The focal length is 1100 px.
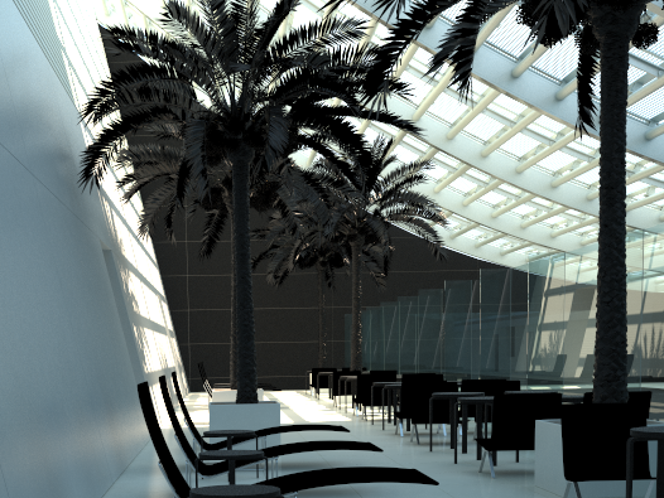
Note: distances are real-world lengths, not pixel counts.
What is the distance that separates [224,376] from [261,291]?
3.36 metres

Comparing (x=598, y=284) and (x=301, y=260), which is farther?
(x=301, y=260)

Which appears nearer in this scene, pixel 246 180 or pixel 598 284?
pixel 598 284

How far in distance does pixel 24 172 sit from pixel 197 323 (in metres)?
29.6

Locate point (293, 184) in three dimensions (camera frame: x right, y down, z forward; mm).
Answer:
(-742, -1172, 21517)

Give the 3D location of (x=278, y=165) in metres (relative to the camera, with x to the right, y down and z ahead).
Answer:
(-0.88, -1.30, 18.42)

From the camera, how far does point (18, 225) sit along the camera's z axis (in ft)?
31.4

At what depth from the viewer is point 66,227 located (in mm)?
13297

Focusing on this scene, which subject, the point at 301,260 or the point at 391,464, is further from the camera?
the point at 301,260

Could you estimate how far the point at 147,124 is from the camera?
16502 mm

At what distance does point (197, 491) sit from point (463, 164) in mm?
25993

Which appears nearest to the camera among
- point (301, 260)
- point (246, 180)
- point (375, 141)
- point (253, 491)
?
point (253, 491)

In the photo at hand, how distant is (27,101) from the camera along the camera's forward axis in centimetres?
1274

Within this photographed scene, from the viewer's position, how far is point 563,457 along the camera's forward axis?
904 centimetres

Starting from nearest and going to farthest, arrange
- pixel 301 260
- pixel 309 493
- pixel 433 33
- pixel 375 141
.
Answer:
1. pixel 309 493
2. pixel 433 33
3. pixel 375 141
4. pixel 301 260

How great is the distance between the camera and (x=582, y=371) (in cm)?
1483

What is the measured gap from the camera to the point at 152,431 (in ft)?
24.2

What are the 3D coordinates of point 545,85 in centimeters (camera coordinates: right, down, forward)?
(406, -302, 2271)

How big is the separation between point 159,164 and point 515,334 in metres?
7.22

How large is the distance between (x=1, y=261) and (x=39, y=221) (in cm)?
284

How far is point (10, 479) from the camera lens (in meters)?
6.45

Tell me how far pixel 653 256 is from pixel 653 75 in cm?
797

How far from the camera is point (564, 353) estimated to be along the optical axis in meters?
15.6
